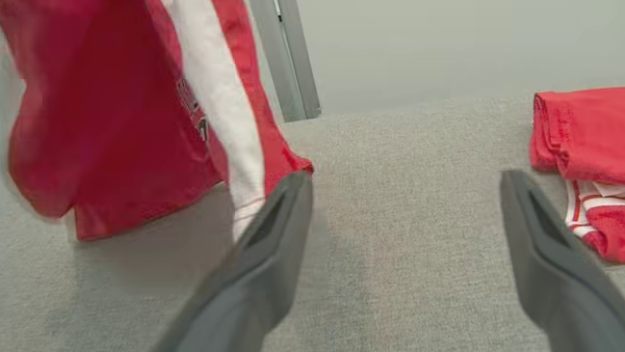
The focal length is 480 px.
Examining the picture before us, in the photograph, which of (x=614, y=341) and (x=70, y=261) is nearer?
(x=614, y=341)

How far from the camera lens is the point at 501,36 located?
0.765m

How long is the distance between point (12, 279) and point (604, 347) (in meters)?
0.416

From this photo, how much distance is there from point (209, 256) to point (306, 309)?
3.66 inches

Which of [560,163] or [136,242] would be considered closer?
[560,163]

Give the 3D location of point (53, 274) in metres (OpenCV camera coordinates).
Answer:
(-0.185, 0.070, 0.377)

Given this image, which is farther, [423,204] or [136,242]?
[136,242]

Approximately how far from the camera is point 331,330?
27.0cm

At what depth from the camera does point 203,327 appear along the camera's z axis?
0.241ft

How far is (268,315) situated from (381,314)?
0.197 meters

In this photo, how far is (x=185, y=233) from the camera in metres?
0.379

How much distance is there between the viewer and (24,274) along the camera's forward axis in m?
0.384

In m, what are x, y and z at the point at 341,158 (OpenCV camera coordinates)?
(0.027, -0.015, 0.429)

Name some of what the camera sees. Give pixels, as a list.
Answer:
- hanging garment (110, 22)

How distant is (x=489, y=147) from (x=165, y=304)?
10.81 inches

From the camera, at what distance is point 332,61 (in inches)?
32.83

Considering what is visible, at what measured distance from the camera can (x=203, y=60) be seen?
19.8cm

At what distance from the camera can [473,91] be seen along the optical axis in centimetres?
81.6
